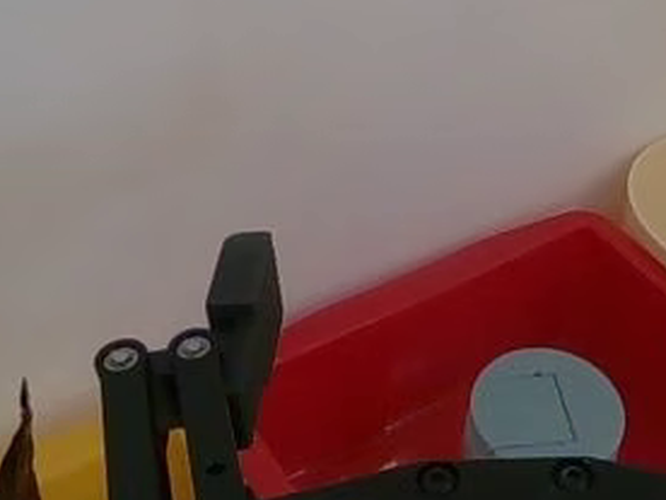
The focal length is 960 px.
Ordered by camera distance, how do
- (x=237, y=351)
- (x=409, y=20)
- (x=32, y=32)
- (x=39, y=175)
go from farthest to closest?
(x=409, y=20), (x=39, y=175), (x=32, y=32), (x=237, y=351)

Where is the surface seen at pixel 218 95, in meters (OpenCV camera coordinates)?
(-0.034, -0.047, 0.291)

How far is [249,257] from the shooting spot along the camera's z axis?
0.546 feet

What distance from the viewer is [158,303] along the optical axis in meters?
0.327

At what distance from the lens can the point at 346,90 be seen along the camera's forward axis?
31.3cm

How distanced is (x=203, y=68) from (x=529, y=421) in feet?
0.482

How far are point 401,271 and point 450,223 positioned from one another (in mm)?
27

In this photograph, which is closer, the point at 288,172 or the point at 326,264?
the point at 288,172

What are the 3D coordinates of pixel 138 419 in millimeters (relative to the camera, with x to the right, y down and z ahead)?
(-28, 24, 145)

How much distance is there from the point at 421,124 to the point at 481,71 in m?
0.029

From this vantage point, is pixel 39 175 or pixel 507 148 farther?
pixel 507 148

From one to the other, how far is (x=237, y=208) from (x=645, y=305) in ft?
0.538

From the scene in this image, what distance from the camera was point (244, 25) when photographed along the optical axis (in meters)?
0.280

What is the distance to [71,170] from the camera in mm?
282

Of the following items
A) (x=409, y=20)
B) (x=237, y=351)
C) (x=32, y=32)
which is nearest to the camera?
(x=237, y=351)

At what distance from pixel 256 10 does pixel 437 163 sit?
104mm

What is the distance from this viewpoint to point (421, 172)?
1.160 ft

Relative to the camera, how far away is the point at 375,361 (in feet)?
1.200

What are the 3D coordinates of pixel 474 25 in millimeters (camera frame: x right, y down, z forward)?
(49, -78, 324)

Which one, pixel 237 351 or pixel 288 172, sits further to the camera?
pixel 288 172

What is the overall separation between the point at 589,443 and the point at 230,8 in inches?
6.69

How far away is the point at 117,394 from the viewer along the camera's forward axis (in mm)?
148

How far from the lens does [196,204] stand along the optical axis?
0.311 m
